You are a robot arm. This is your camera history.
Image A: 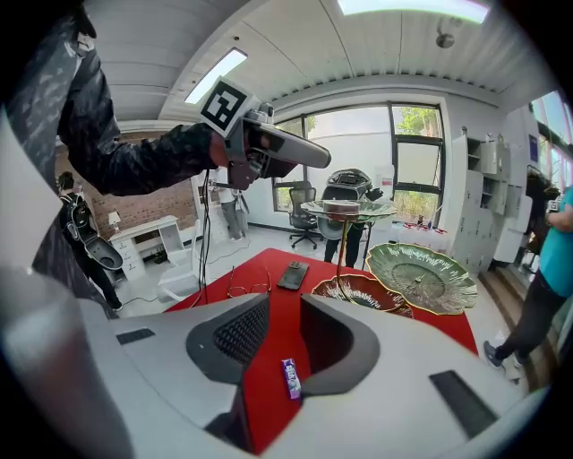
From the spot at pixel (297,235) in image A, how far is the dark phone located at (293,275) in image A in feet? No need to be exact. 8
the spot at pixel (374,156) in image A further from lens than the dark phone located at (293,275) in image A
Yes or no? Yes
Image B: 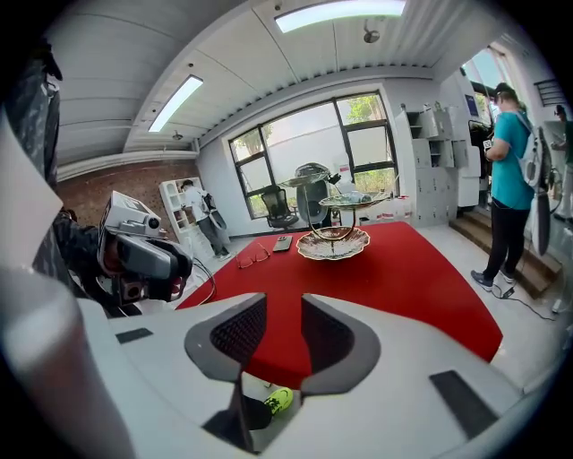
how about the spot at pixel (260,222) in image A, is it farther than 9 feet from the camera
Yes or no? Yes
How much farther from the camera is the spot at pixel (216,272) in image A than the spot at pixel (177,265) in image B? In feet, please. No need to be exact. 6
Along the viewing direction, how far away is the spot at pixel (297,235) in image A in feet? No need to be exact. 9
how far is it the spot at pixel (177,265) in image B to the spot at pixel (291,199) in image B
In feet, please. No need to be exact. 10
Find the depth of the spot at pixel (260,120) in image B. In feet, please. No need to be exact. 8
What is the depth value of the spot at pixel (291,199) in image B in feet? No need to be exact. 10
